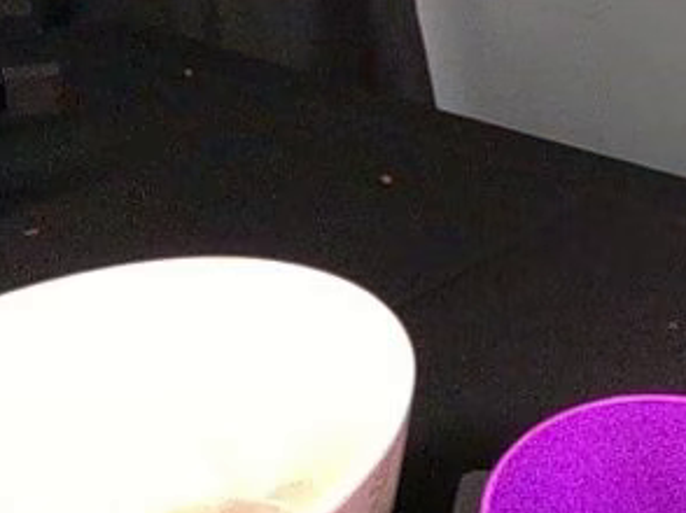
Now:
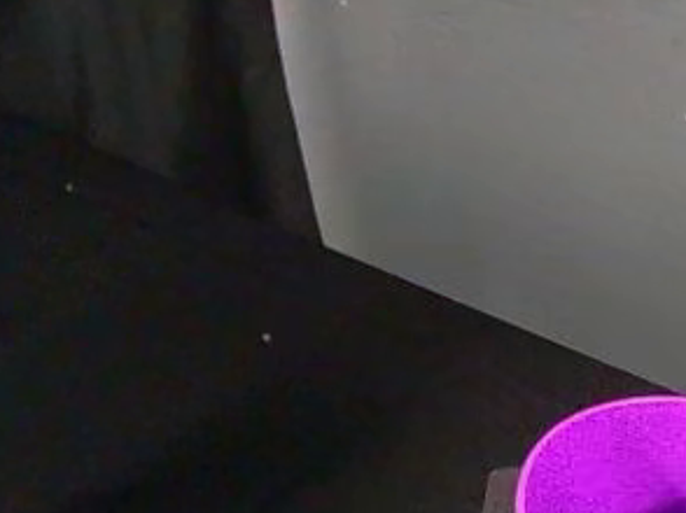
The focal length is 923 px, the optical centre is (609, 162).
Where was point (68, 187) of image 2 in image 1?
[187, 71]
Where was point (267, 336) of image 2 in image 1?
[386, 180]
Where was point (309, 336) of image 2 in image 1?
[433, 179]
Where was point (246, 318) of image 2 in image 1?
[363, 165]
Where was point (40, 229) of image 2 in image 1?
[155, 100]
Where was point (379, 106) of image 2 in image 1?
[511, 32]
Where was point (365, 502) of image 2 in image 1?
[496, 324]
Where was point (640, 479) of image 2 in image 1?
moved
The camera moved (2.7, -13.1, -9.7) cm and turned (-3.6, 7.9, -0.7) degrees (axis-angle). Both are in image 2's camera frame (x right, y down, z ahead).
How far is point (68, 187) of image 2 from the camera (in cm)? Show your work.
Match in image 1: (187, 71)
Lens distortion: small
Without the rotation = (187, 71) rotated by (3.6, -7.9, 0.7) degrees = (19, -4)
Disparity in y = -4 - 187 = -191 px
Pixels from centre = -4 - 162 = -166 px
Depth = (focal length · move down - pixels from centre · move ahead) / disparity = (923 · (-13.1) - (-166) · (-9.7)) / (-191) = (-12091.3 - 1610.2) / (-191) = -13701.5 / (-191) = 71.7 cm
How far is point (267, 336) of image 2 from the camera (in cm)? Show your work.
Match in image 1: (386, 180)
Lens distortion: small
Without the rotation = (386, 180) rotated by (3.6, -7.9, 0.7) degrees = (246, 118)
Disparity in y = 118 - 336 = -218 px
Pixels from centre = 118 - 162 = -44 px
Depth = (focal length · move down - pixels from centre · move ahead) / disparity = (923 · (-13.1) - (-44) · (-9.7)) / (-218) = (-12091.3 - 426.8) / (-218) = -12518.1 / (-218) = 57.4 cm
